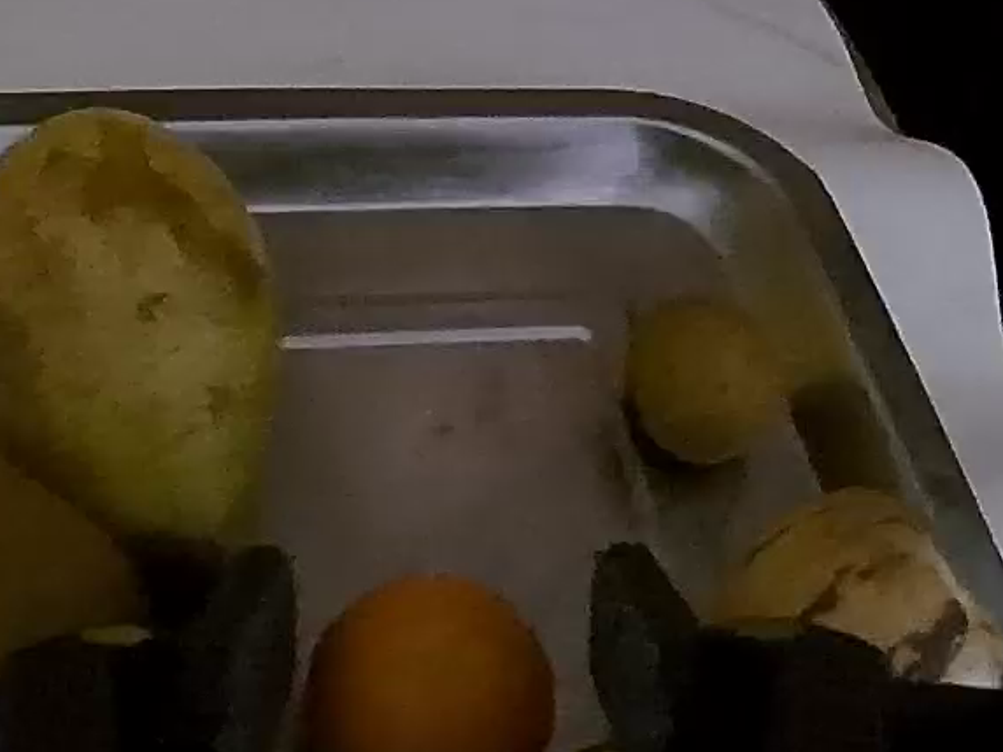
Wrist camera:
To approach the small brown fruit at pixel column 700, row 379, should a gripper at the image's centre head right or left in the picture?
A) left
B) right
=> B
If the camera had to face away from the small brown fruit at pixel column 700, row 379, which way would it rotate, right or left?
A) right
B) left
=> B
